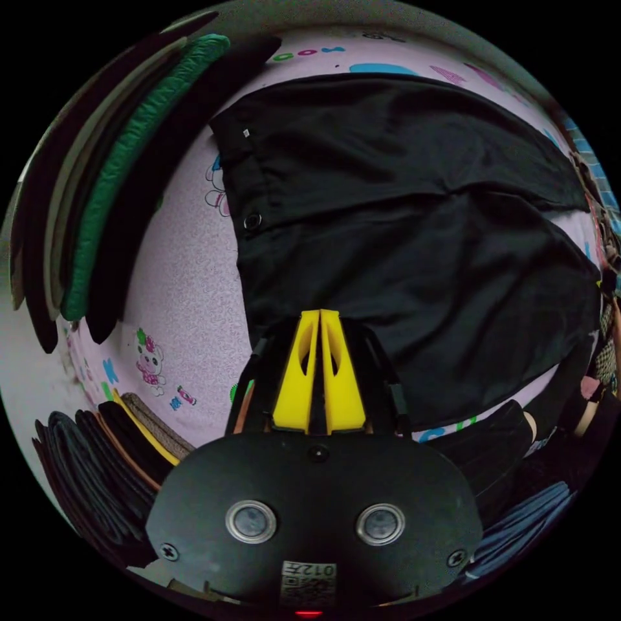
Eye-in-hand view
From where the picture was taken, point (209, 226) is about 161 mm away.
Seen from the camera, point (171, 216) lies at a depth of 165 mm.
Seen from the camera, point (251, 457) lies at a depth of 44 mm.
The distance from the camera to point (314, 184) is 137 mm.
From the viewpoint of this photo, point (443, 189) is 114 mm away.
The distance between the camera and point (441, 299) comes out to 143 mm.
From the lens, point (178, 400) is about 212 mm away.
The estimated distance from point (209, 226) to point (443, 189) is 233 mm.
